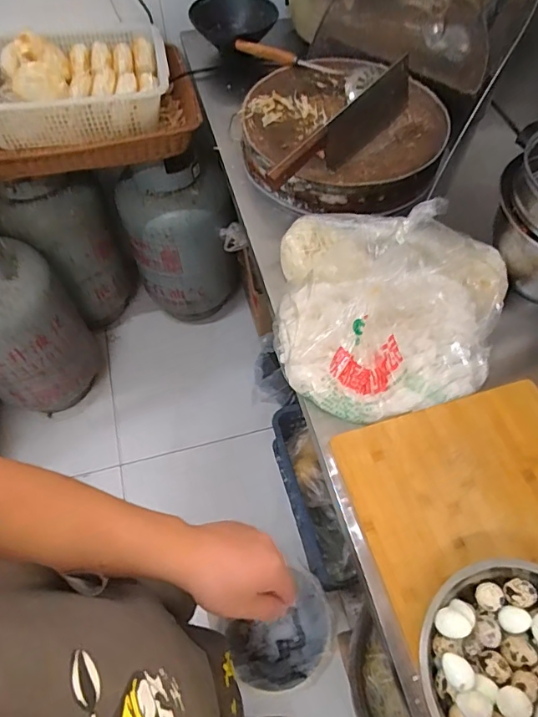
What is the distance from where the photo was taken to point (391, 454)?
58.8 cm

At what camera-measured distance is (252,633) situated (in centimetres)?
112.9

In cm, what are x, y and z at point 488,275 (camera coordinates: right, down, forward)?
(31.0, -11.7, 67.5)

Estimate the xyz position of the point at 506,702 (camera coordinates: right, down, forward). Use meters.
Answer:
(0.211, 0.305, 0.423)

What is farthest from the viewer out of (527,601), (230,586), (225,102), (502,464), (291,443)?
(291,443)

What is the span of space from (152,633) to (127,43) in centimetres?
113.4

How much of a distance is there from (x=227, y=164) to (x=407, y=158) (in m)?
0.326

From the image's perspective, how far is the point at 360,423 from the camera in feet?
2.045

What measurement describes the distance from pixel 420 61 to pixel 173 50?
545 mm

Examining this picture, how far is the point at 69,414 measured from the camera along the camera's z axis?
141.0 cm

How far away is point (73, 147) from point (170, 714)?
95.2 centimetres

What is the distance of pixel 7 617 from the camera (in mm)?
246

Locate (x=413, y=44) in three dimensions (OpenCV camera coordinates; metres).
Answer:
(0.287, -0.620, 0.945)

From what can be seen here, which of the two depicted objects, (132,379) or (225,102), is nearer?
(225,102)

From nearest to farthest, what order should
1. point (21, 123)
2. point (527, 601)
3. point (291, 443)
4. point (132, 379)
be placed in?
point (527, 601) < point (21, 123) < point (291, 443) < point (132, 379)

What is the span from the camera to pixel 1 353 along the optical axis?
1083 millimetres

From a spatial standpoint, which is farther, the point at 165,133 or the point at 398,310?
the point at 165,133

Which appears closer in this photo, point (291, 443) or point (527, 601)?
point (527, 601)

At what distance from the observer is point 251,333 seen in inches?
61.49

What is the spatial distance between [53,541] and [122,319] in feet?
4.181

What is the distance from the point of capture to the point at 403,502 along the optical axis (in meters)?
0.560

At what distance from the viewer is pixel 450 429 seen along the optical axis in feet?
1.970

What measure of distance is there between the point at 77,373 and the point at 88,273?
0.932 ft
